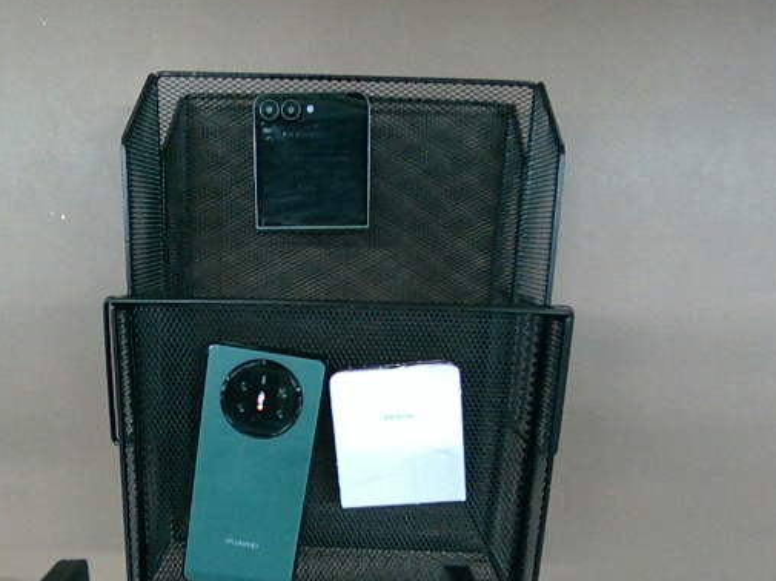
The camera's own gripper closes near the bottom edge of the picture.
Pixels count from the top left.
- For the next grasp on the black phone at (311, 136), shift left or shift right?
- Right, that's it.
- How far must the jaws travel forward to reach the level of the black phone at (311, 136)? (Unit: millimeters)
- Estimated 228 mm.
